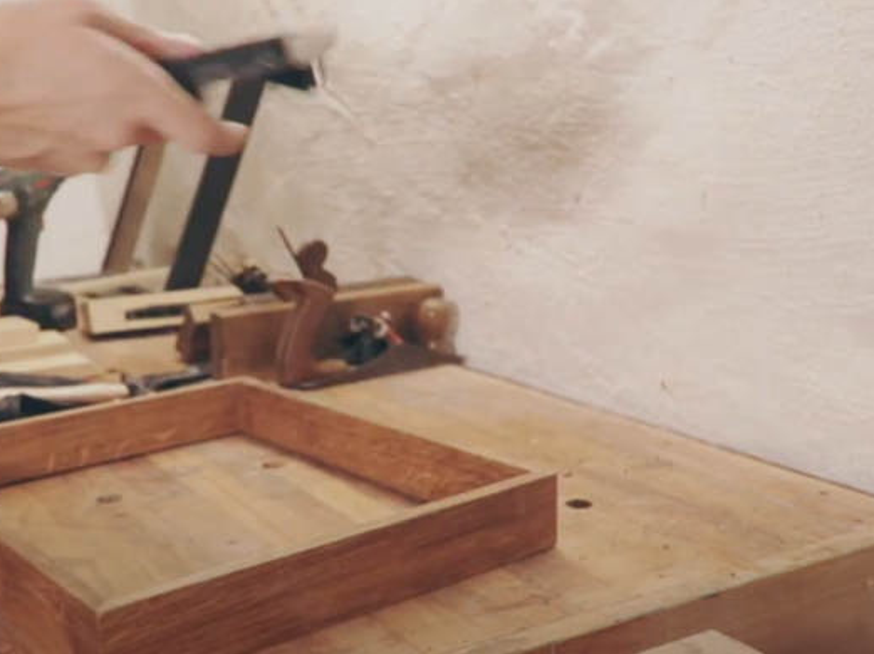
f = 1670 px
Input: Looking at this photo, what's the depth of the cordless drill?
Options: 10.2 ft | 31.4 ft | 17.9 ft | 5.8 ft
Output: 5.8 ft
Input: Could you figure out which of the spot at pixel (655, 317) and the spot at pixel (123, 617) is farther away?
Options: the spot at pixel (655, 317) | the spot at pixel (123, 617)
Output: the spot at pixel (655, 317)
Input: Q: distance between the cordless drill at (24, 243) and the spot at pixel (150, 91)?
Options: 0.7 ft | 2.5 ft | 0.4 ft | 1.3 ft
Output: 2.5 ft
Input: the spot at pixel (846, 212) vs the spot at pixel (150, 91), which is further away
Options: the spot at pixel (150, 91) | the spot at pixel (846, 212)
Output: the spot at pixel (846, 212)
